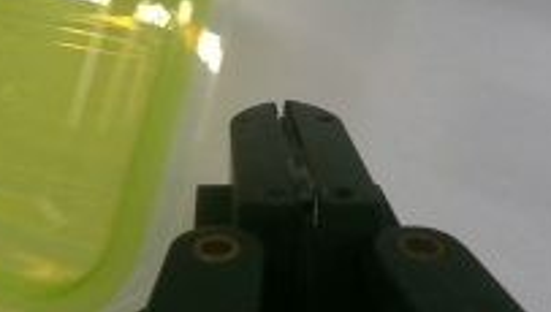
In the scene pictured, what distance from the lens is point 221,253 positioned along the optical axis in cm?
7.2

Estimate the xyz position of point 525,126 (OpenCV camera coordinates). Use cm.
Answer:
(6.5, -0.8, 15.9)

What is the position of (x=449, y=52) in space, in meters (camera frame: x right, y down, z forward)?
(0.047, -0.029, 0.165)

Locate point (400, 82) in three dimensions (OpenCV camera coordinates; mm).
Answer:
(34, -20, 165)

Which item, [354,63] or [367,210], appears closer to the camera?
[367,210]

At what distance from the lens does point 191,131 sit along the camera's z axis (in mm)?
173

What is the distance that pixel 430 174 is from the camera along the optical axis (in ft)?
0.525

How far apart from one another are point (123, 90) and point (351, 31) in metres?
0.069

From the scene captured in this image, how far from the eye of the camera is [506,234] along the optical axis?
15.5 centimetres

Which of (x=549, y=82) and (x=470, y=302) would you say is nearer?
(x=470, y=302)

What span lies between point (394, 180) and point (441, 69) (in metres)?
0.033

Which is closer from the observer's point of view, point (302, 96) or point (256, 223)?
point (256, 223)

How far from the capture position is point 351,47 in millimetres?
169

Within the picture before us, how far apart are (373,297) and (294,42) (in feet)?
0.363

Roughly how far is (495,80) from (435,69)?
0.016 m

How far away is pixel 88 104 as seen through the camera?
170 mm

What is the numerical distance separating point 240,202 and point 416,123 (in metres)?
0.097

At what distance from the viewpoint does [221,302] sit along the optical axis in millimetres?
62

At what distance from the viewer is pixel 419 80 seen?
0.165 metres

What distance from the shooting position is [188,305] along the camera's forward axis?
0.201 ft
